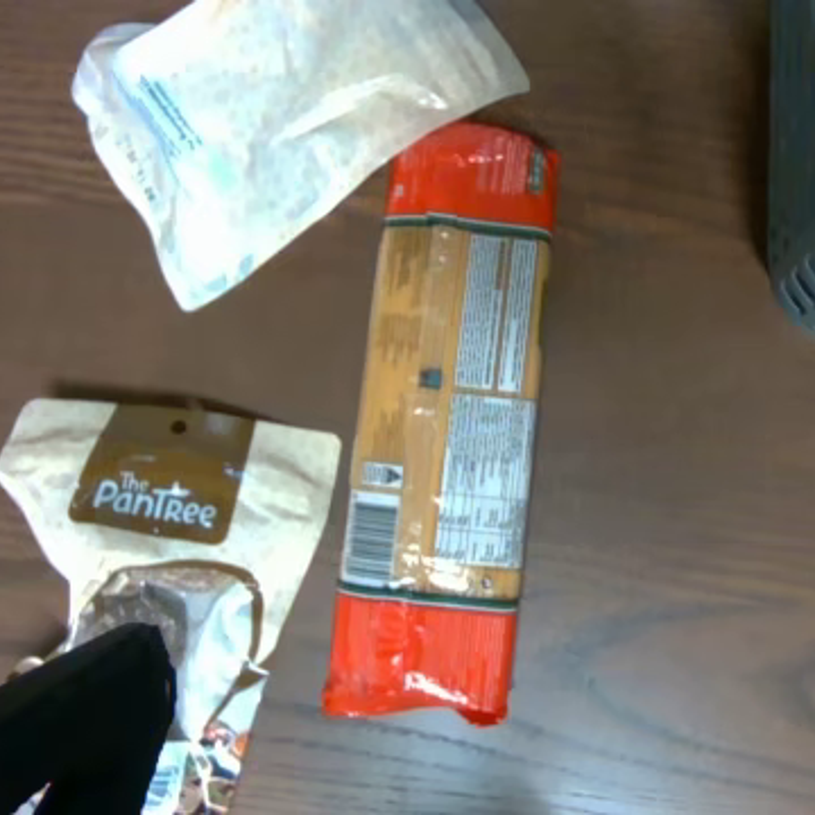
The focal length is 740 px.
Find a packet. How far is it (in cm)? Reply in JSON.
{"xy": [424, 648], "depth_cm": 34.1}
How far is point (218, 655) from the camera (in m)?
0.36
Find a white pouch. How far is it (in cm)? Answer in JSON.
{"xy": [252, 100], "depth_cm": 35.6}
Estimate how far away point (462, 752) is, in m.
0.37
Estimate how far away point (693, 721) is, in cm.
36.4
